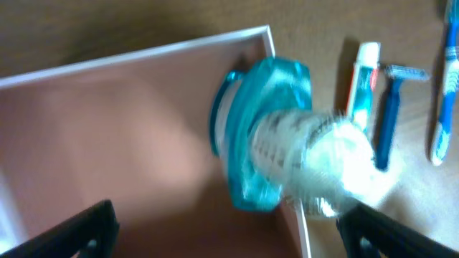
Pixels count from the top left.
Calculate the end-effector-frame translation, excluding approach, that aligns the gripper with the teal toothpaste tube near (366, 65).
Lining up the fingers on the teal toothpaste tube means moving them 0.138 m right and 0.027 m up.
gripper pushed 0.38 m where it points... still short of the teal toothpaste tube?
Nope.
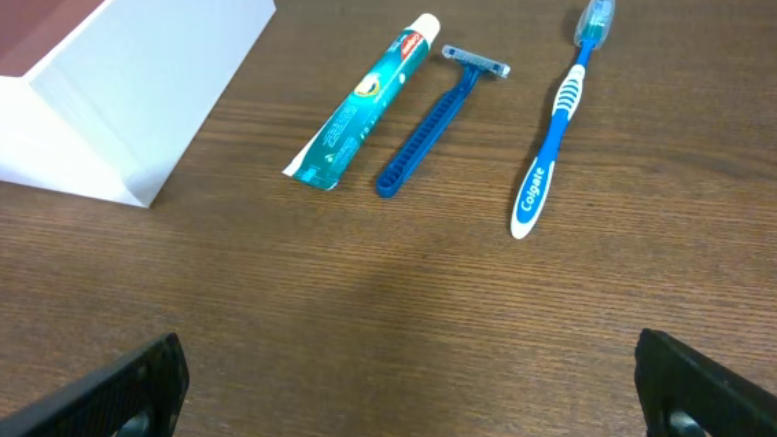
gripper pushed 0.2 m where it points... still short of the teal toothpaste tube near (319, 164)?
Nope.
